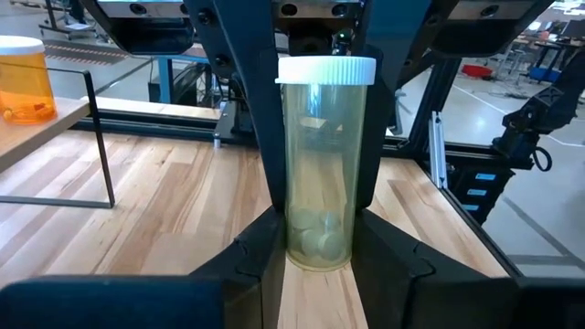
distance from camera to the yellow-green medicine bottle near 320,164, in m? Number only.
0.085
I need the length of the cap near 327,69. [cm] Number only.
2.6
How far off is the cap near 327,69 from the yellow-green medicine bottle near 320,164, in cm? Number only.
2.6
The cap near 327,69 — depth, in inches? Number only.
3.0
